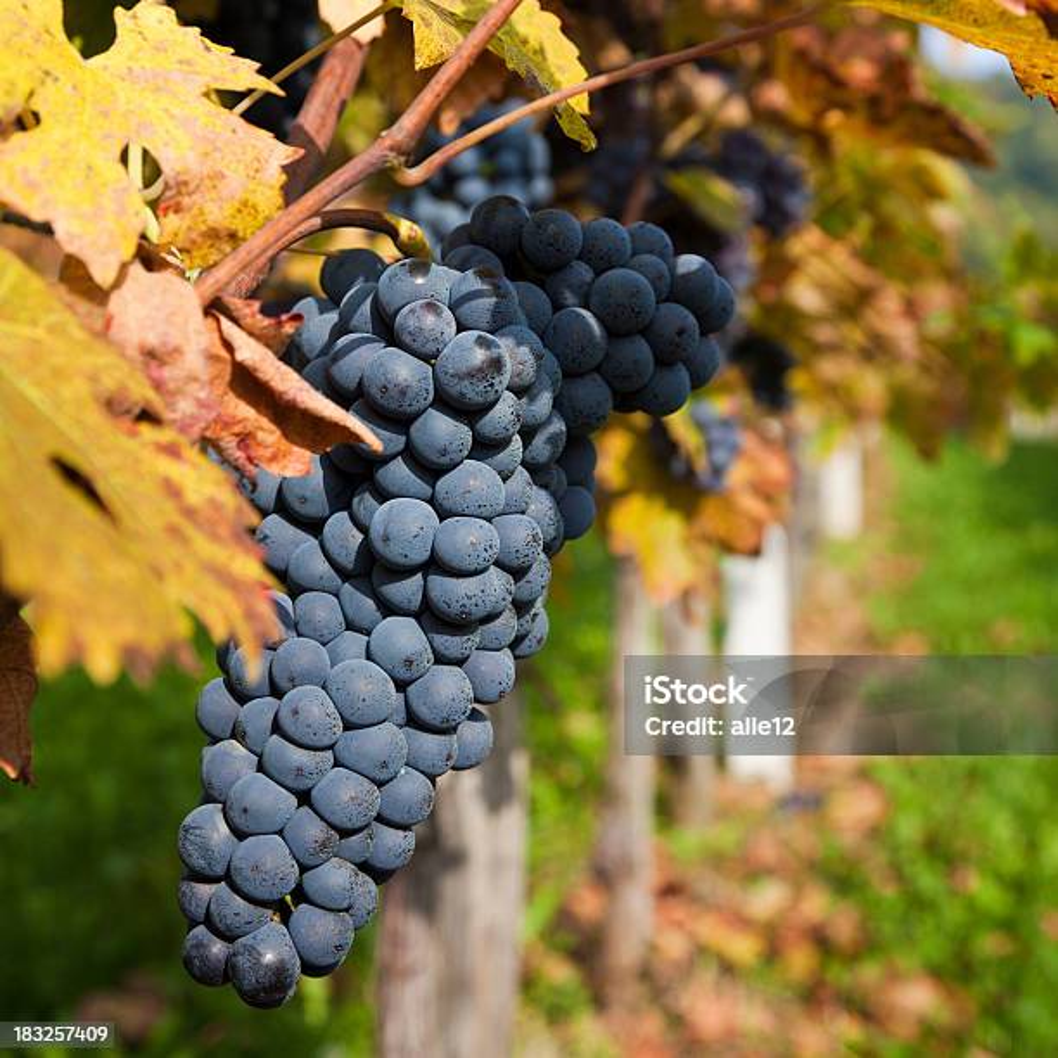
the curled dry leaf at (270, 408) z distance from camera (cm) = 38.4
physical length of the bunch of dark grape at (414, 557) (cm) = 18.3
the individual grape berry at (465, 595) long side (cm) = 1.8
